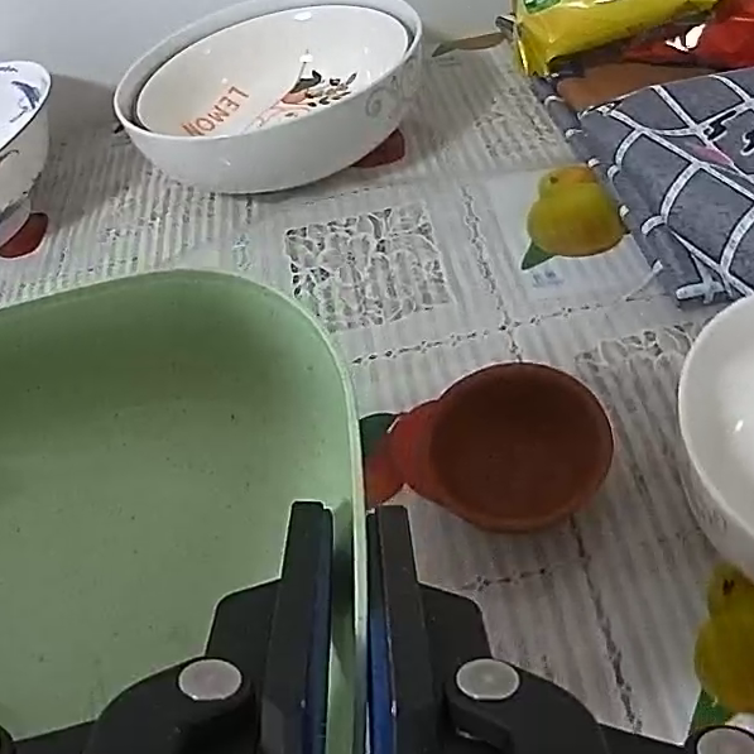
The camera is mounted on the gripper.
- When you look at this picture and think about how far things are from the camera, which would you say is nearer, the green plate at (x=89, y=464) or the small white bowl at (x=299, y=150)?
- Looking at the green plate at (x=89, y=464) and the small white bowl at (x=299, y=150), the camera sits closer to the green plate.
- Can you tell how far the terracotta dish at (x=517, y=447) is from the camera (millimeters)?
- Looking through the camera, the terracotta dish at (x=517, y=447) is about 296 mm away.
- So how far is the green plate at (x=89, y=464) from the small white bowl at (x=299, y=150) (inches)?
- The distance separating the green plate at (x=89, y=464) and the small white bowl at (x=299, y=150) is roughly 11.5 in.
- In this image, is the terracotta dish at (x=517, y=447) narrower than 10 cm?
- Yes
